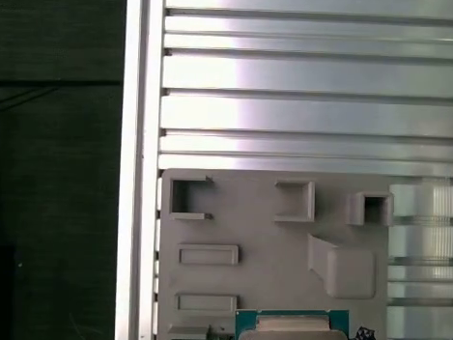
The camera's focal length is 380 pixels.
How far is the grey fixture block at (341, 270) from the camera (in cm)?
22.4
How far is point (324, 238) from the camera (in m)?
0.366
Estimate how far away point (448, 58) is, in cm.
37.8
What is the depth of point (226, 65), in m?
0.374
